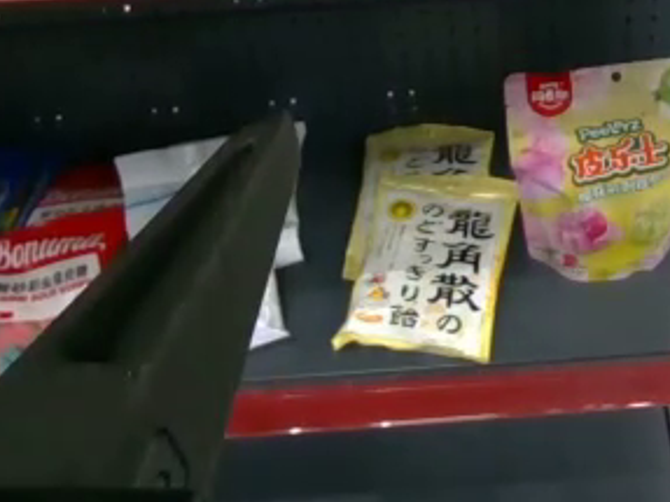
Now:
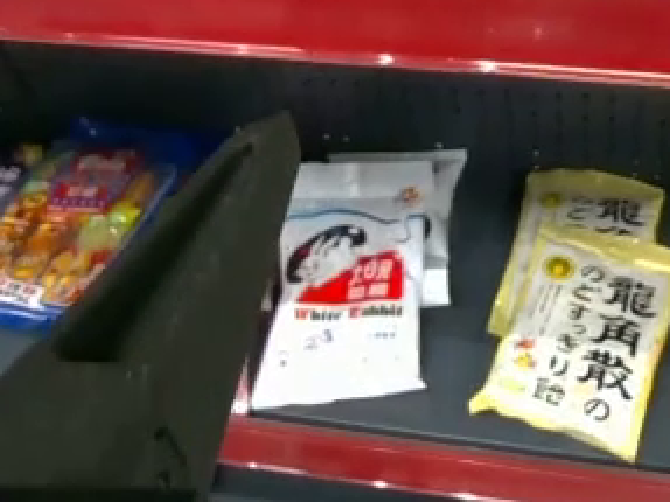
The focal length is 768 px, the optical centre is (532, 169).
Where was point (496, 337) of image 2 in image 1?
[350, 281]
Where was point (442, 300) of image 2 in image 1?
[296, 257]
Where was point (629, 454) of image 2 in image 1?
[482, 356]
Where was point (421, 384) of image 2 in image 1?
[285, 333]
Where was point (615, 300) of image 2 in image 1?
[456, 229]
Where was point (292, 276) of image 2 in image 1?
hidden
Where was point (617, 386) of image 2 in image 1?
[465, 301]
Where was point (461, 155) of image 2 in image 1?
[300, 128]
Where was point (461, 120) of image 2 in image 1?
[293, 93]
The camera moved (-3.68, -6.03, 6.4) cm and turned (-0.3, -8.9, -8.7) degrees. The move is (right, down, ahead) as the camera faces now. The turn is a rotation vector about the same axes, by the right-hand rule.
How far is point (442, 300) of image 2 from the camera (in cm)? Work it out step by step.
Same point in image 1: (296, 257)
Lens distortion: small
Corrected for the turn = (296, 257) rotated by (0.3, 8.9, 8.7) degrees = (411, 223)
Disparity in y = 223 − 300 = -77 px
Pixels from centre = 223 − 169 = 54 px
Depth = (focal length × move down − pixels from centre × move ahead) ÷ disparity = (768 × (-6.03) − 54 × 6.4) ÷ (-77) = (-4631.04 − 345.6) ÷ (-77) = -4976.64 ÷ (-77) = 64.6 cm
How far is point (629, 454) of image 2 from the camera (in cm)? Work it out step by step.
Same point in image 1: (482, 356)
Lens distortion: small
Corrected for the turn = (482, 356) rotated by (0.3, 8.9, 8.7) degrees = (574, 351)
Disparity in y = 351 − 454 = -103 px
Pixels from centre = 351 − 169 = 182 px
Depth = (focal length × move down − pixels from centre × move ahead) ÷ disparity = (768 × (-6.03) − 182 × 6.4) ÷ (-103) = (-4631.04 − 1164.8) ÷ (-103) = -5795.84 ÷ (-103) = 56.3 cm
